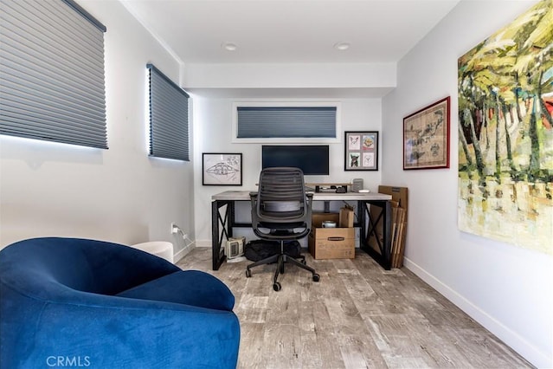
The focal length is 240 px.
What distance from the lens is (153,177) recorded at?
236 centimetres

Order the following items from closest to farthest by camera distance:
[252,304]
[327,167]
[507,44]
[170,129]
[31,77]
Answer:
[31,77]
[507,44]
[252,304]
[170,129]
[327,167]

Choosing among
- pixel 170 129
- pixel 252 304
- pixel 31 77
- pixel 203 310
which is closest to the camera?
pixel 203 310

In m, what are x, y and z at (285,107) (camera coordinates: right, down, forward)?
(0.13, -1.11, 3.42)

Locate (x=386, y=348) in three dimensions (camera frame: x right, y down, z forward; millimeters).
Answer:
(667, 994, 1441)

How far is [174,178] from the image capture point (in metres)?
2.84

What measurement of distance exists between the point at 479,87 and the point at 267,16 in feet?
5.61

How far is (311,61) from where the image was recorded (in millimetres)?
2855

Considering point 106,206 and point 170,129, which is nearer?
point 106,206

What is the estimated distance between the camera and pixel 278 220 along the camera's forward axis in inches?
93.3

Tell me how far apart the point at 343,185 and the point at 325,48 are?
1660 mm

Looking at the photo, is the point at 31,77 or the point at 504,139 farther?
the point at 504,139

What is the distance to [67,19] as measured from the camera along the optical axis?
4.50 ft

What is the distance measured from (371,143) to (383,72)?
94cm

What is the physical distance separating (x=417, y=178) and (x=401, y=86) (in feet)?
3.83

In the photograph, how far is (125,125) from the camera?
1931 mm

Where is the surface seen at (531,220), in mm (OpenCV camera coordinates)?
(1397, 196, 1299)

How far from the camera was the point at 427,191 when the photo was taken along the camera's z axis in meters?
2.31

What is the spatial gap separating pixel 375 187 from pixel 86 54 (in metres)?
3.40

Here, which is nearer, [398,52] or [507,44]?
[507,44]

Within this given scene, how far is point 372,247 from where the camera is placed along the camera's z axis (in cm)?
316

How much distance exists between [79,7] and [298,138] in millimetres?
2523

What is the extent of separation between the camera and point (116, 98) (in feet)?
5.96
